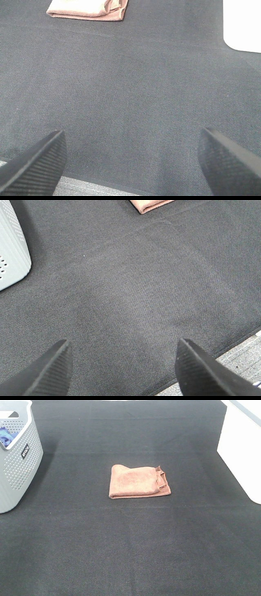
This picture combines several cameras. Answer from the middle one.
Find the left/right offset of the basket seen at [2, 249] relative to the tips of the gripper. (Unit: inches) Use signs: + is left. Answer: 7.2
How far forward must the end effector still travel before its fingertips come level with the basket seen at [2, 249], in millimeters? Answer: 244
